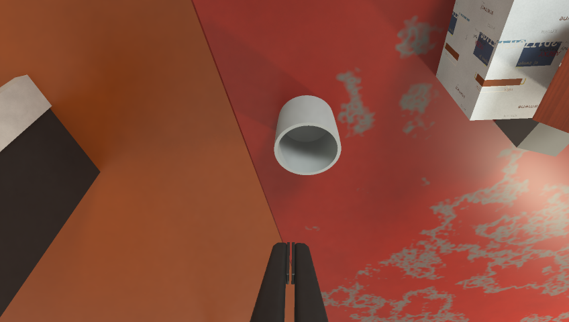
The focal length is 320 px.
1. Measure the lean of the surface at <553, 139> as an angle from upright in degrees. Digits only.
90
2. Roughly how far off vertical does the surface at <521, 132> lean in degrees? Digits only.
0
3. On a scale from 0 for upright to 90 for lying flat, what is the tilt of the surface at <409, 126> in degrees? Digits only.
90
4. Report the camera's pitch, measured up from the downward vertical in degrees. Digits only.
40
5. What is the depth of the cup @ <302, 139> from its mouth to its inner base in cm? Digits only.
4
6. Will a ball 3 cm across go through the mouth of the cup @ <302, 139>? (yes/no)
Yes.
